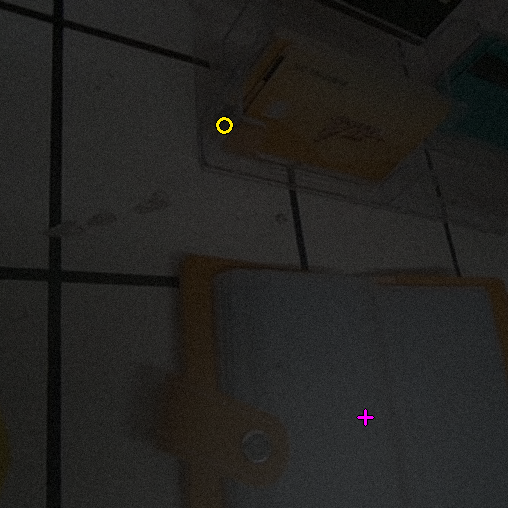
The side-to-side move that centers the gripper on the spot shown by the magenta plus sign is 1 inch to the right.
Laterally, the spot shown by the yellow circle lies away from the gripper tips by 1 inch to the left.
